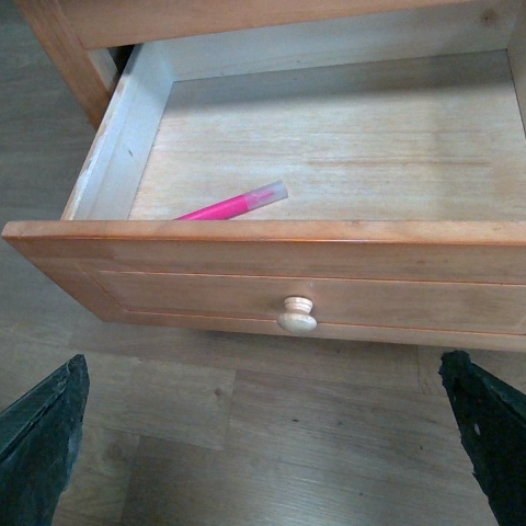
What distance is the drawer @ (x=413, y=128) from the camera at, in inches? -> 15.0 inches
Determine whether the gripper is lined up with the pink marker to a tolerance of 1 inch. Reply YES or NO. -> NO
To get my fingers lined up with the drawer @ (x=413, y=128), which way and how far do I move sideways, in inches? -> right: 6.2 inches
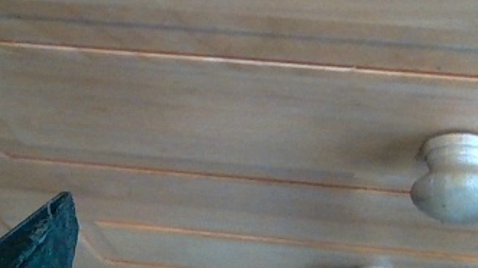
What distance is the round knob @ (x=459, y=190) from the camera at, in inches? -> 5.2 inches
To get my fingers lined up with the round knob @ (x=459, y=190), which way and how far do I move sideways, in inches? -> right: 1.5 inches
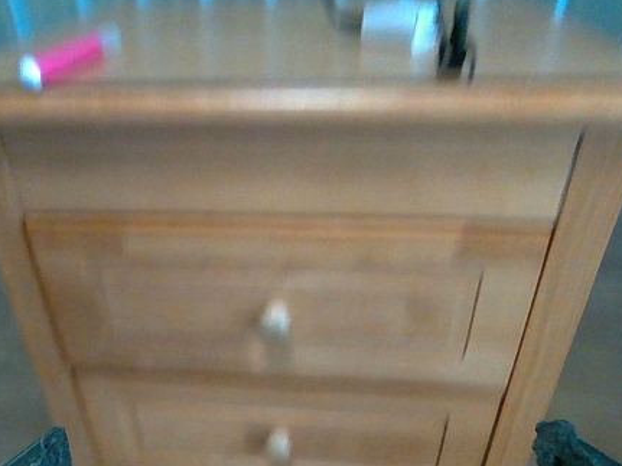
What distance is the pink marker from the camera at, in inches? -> 15.0 inches
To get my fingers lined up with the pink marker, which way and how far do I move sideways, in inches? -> left: 5.6 inches
